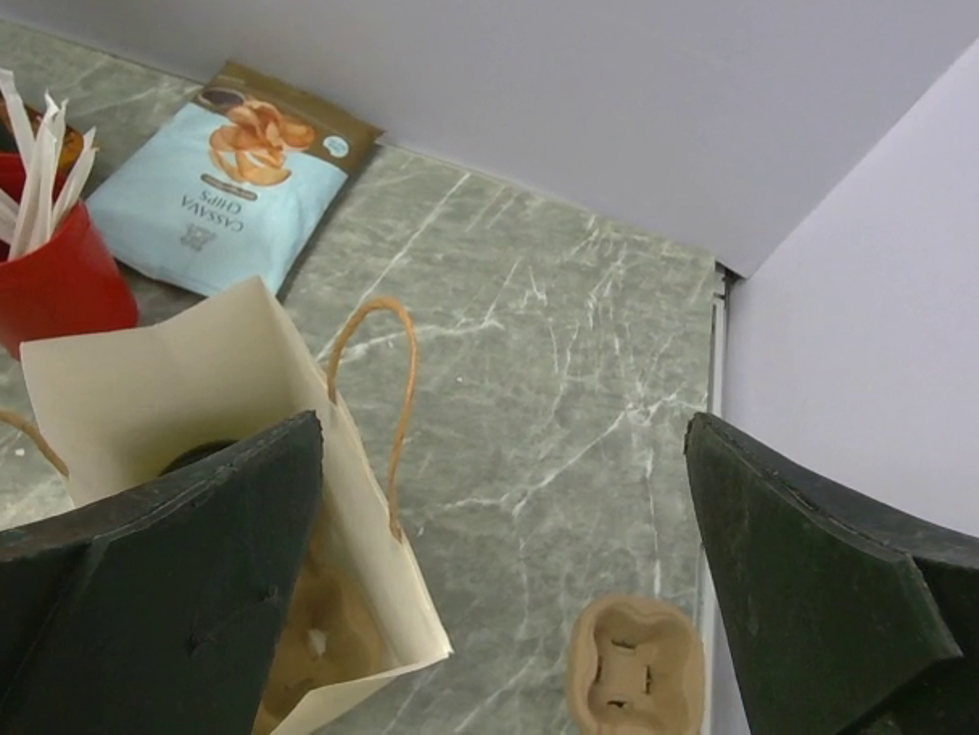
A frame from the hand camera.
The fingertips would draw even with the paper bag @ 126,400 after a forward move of 11.3cm.
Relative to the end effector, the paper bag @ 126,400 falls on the left.
